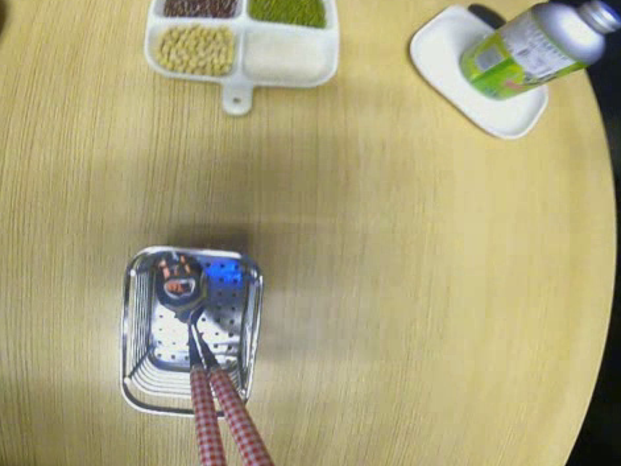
Query: distance from camera to the small white tray at (x=452, y=70)? Roughly is fine. Don't use digits.
Result: Fourteen inches
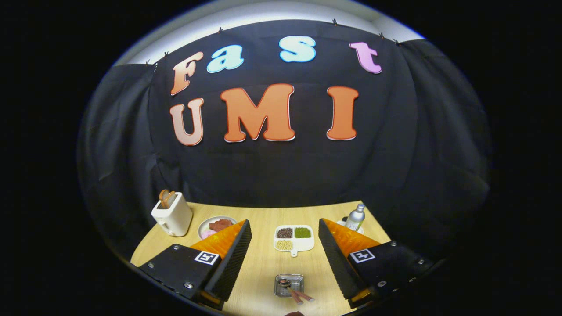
Query: distance from camera to the round white plate at (x=205, y=225)? Roughly is fine. Don't use digits.
Result: Twenty-two inches
